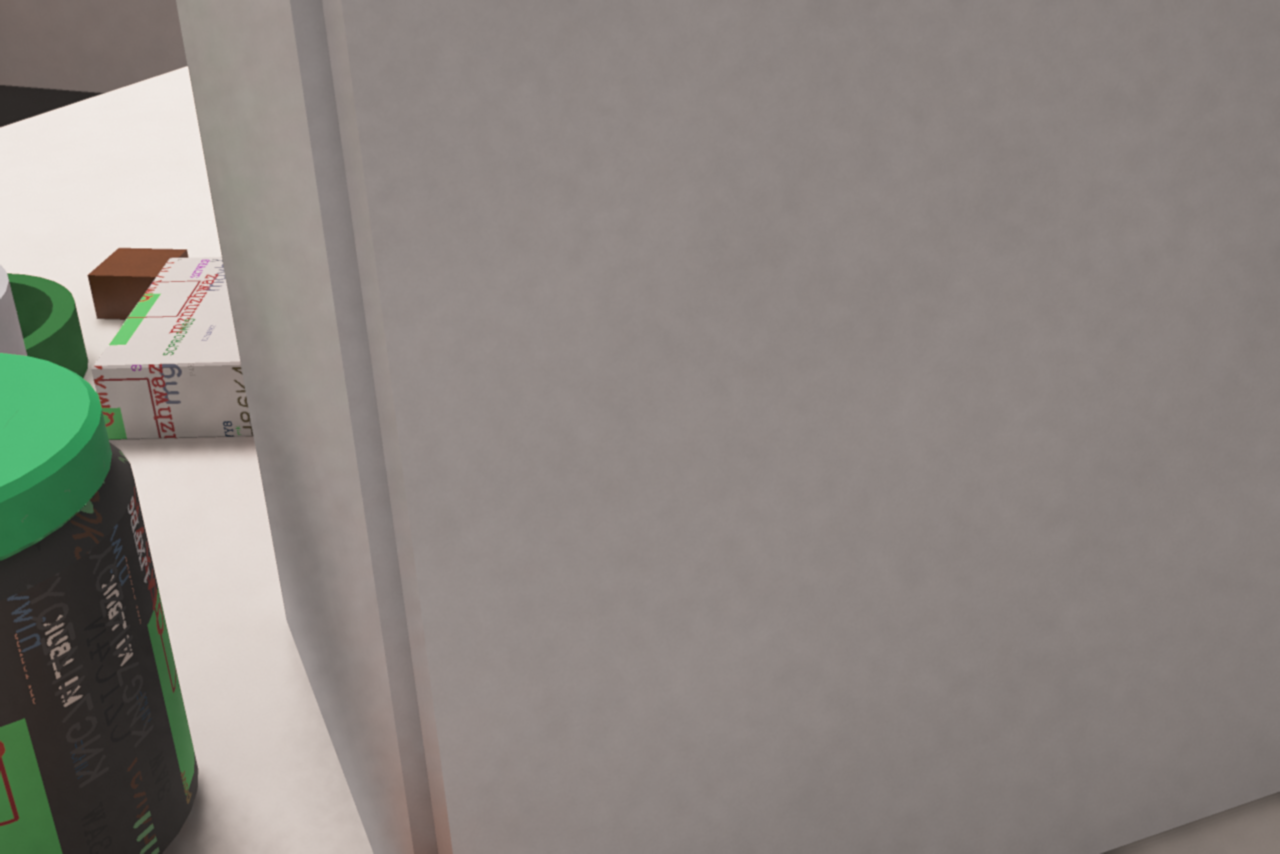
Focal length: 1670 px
Between the point at (1078, 55) and the point at (1200, 518), how much farther out is the latter? Answer: 58 mm
What's the length of the vector from the point at (952, 44) to the point at (1238, 518)? Answer: 128 mm
Distance of the point at (1238, 518) from the lens? Answer: 334 mm
